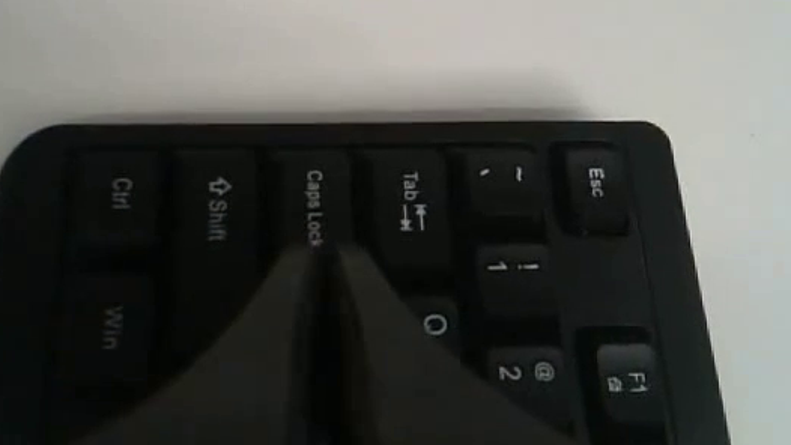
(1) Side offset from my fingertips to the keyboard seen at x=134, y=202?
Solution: It comes to 3.6 cm left.
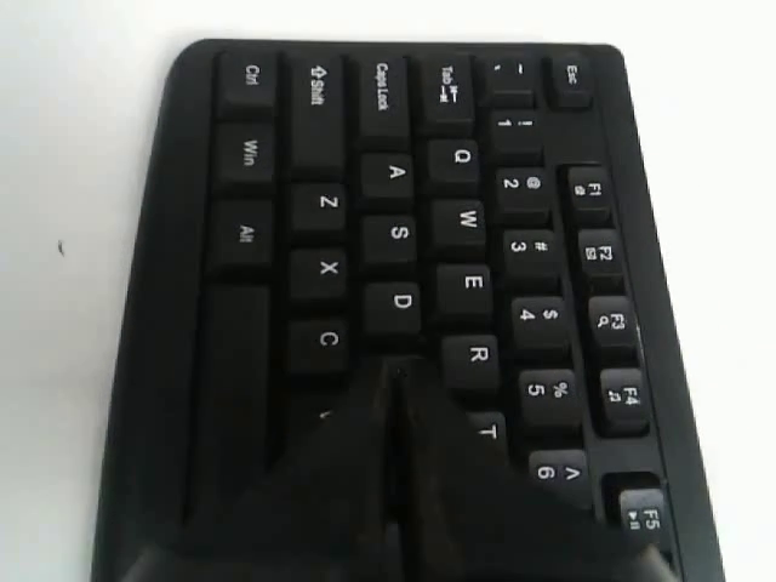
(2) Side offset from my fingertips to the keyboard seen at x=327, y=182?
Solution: It comes to 1.7 cm left.
